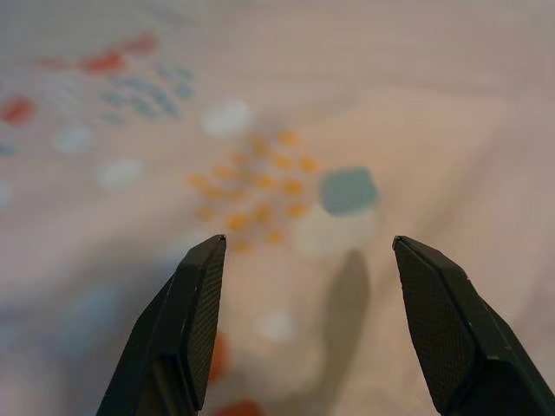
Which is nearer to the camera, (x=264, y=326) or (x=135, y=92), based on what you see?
(x=264, y=326)

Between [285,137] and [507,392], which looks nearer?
[507,392]

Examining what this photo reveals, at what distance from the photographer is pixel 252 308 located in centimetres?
13.1

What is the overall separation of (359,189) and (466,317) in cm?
8.8

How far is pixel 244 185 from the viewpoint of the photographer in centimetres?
15.6

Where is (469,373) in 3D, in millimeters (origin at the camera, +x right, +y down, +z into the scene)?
(39, 34, 69)

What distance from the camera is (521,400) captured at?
0.204 feet

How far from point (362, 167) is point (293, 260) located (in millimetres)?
55

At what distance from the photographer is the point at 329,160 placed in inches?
6.37

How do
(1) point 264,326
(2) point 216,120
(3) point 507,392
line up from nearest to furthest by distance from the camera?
(3) point 507,392
(1) point 264,326
(2) point 216,120

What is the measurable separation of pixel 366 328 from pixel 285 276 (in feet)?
0.118

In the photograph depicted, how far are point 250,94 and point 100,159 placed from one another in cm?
7.9

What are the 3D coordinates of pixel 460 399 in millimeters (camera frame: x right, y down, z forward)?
(38, 41, 73)

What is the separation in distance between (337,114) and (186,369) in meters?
0.138

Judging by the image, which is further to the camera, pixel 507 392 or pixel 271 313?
pixel 271 313

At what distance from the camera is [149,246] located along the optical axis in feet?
0.447

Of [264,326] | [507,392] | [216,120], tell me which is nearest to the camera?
[507,392]

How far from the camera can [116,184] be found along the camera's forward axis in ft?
0.500

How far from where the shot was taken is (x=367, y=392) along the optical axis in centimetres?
12.6

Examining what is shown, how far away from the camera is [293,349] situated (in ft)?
0.421

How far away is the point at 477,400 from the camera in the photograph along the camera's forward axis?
70mm

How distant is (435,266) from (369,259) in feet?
0.188

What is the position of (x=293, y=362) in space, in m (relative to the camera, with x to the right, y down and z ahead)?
(0.006, 0.058, 0.127)
